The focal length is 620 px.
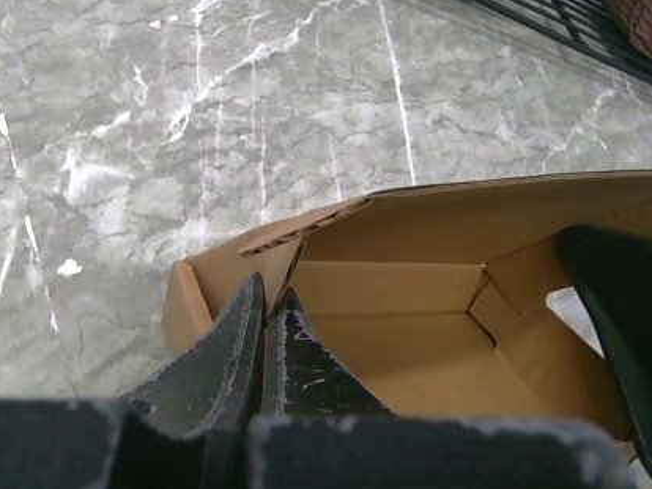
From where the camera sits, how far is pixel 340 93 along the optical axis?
11.45 inches

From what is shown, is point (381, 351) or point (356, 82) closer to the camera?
point (381, 351)

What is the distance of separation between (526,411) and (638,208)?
8.1cm

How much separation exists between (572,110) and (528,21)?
63 mm

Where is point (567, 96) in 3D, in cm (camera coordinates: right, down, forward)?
(15.4, -9.5, 39.7)

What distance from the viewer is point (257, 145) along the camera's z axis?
0.819 ft

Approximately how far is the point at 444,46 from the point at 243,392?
0.316 metres

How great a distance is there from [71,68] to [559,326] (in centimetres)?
20.4

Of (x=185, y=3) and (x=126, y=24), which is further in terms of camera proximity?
(x=185, y=3)

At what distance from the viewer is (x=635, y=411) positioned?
180mm

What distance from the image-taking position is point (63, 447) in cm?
3.2

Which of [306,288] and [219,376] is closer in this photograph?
[219,376]

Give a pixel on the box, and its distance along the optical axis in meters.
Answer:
(455,301), 0.245 meters

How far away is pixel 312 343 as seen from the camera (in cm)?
10.4

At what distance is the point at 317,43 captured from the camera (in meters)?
0.302

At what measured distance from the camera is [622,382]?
0.606ft

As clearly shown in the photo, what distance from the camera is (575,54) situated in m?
0.434

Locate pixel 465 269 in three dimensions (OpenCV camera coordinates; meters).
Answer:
(0.053, 0.009, 0.238)
